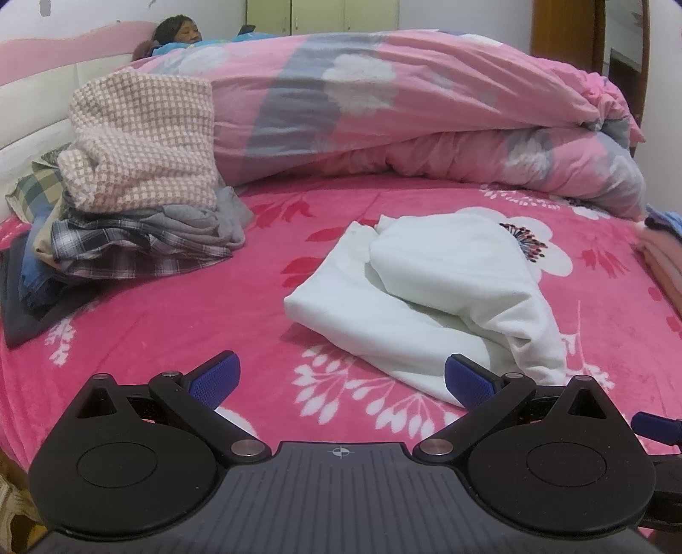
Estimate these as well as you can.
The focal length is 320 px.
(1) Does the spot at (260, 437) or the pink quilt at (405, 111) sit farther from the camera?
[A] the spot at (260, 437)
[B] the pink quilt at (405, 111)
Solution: B
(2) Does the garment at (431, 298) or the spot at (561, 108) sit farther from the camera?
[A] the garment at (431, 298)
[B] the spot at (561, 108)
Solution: B
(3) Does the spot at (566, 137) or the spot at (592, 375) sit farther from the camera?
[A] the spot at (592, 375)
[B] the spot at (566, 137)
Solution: B
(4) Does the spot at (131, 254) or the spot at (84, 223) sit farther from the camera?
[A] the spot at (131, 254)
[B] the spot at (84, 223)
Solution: A
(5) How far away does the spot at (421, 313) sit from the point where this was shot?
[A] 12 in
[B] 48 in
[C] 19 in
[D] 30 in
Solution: A
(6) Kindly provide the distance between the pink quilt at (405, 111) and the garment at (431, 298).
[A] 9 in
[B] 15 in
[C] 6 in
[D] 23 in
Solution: B
